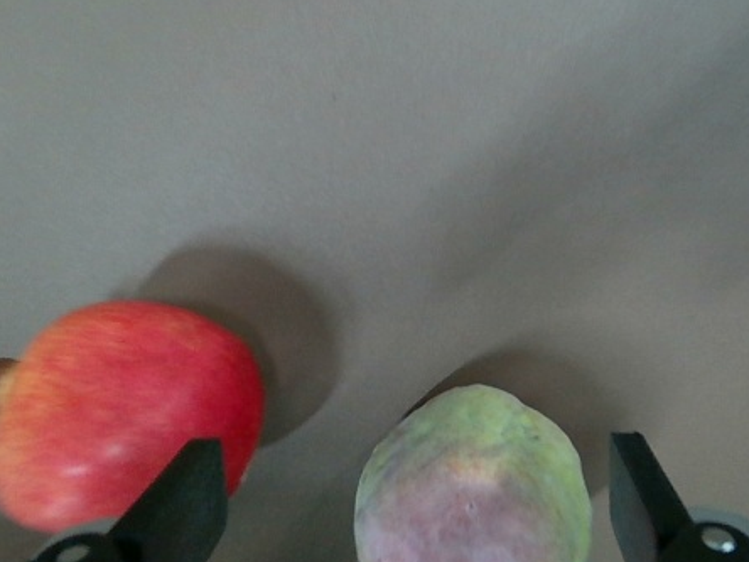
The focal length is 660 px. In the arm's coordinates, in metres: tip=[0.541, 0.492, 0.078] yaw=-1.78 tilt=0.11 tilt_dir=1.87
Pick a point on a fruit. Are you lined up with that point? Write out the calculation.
Fruit: pixel (474, 510)
Going straight down, the gripper lands at: (448, 342)
Error right in the picture ≈ 0.014 m
Error up in the picture ≈ -0.022 m
Picture right, in the arm's axes = (cos(yaw), sin(yaw)) = (cos(-1.78), sin(-1.78)) = (-0.208, -0.978)
Picture up, in the arm's axes = (-sin(yaw), cos(yaw)) = (0.978, -0.208)
Move = error right * picture right + error up * picture up = 0.014 * (-0.208, -0.978) + (-0.022) * (0.978, -0.208) = (-0.024, -0.009) m
Goal = tip + move = (0.541, 0.492) + (-0.024, -0.009) = (0.517, 0.483) m
Distance to move = sqrt((-0.024)^2 + (-0.009)^2) = 0.026 m
Lined up (within 0.02 m)? 0.026 >= 0.02, so no
